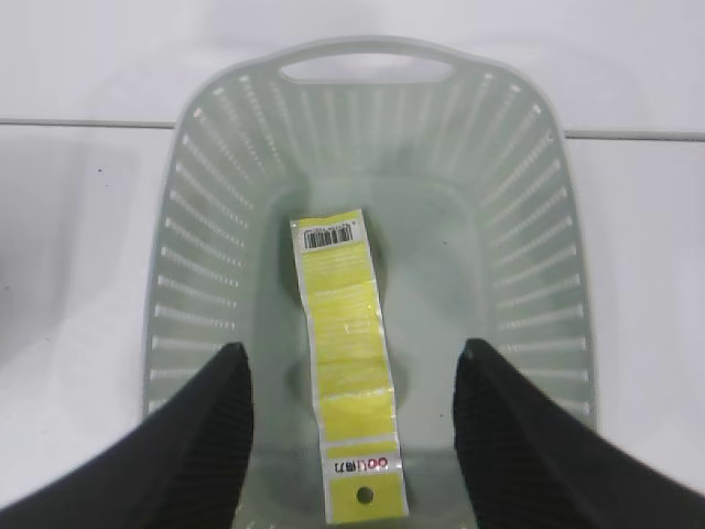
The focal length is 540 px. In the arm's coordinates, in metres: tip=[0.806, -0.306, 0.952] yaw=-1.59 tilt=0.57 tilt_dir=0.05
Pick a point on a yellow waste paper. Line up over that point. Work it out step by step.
Yellow waste paper: pixel (350, 377)
Where the gripper would land: (358, 336)
Offset right in the image ≈ -0.004 m
Offset up in the image ≈ -0.018 m
Image right, in the arm's axes = (cos(yaw), sin(yaw)) = (cos(-1.59), sin(-1.59)) = (-0.019, -1.000)
Image up, in the arm's axes = (-sin(yaw), cos(yaw)) = (1.000, -0.019)
Move = offset right × image right + offset up × image up = -0.004 × (-0.019, -1.000) + (-0.018) × (1.000, -0.019) = (-0.018, 0.004) m
Goal = tip + move = (0.806, -0.306) + (-0.018, 0.004) = (0.788, -0.302) m
Distance to move = √((-0.018)² + 0.004²) = 0.018 m
Lined up to begin with (within 0.02 m)? 0.018 < 0.02, so yes
